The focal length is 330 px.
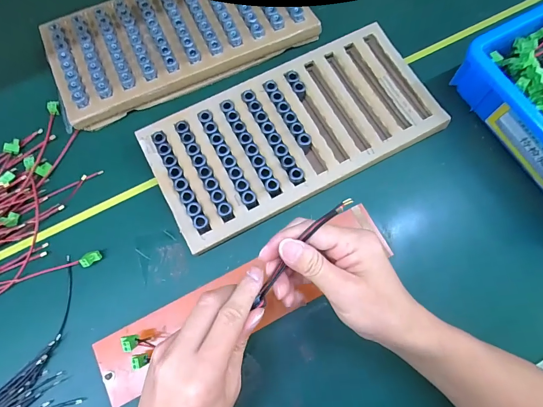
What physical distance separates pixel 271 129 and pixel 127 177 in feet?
0.648

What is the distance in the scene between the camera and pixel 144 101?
446 millimetres

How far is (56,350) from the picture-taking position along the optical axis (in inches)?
14.61

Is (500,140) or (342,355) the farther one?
(500,140)

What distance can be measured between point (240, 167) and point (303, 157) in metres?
0.080

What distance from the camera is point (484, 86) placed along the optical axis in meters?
0.395

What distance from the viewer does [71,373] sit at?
364 millimetres

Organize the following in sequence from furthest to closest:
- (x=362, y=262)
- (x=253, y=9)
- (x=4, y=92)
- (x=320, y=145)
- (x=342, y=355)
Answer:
(x=4, y=92) > (x=253, y=9) > (x=320, y=145) > (x=342, y=355) > (x=362, y=262)

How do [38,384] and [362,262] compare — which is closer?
[362,262]

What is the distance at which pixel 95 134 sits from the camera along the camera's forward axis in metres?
0.452

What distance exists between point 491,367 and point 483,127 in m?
0.306

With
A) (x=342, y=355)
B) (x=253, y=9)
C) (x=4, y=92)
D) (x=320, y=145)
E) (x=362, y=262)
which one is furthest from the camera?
(x=4, y=92)

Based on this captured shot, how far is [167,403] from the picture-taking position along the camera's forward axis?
22.2cm

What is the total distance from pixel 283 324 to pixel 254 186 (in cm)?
16.3

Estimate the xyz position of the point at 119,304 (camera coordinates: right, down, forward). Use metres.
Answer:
(-0.179, 0.119, 0.387)

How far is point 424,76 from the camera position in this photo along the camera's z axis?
46.8cm

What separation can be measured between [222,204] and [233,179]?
34 millimetres

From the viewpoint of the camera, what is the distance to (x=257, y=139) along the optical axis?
41.2 cm

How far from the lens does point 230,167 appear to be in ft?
1.297

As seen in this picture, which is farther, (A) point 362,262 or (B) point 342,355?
(B) point 342,355

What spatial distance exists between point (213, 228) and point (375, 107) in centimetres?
26.0

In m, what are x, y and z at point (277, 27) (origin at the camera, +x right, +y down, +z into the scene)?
(0.008, -0.246, 0.455)

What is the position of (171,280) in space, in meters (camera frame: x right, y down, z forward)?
(-0.119, 0.092, 0.391)
